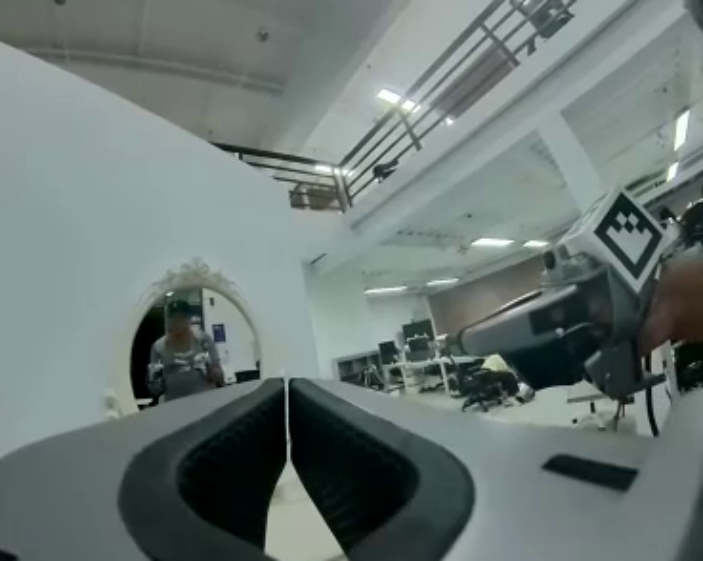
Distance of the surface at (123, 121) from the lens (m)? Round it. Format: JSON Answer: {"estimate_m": 0.89}
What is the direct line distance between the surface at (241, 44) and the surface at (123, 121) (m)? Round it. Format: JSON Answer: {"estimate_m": 4.08}
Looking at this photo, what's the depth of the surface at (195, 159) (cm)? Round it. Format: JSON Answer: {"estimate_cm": 107}
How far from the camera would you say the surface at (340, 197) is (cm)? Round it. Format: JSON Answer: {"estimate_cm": 399}
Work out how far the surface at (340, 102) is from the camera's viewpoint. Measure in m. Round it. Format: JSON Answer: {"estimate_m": 4.91}
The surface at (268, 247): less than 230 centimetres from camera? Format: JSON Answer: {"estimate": true}
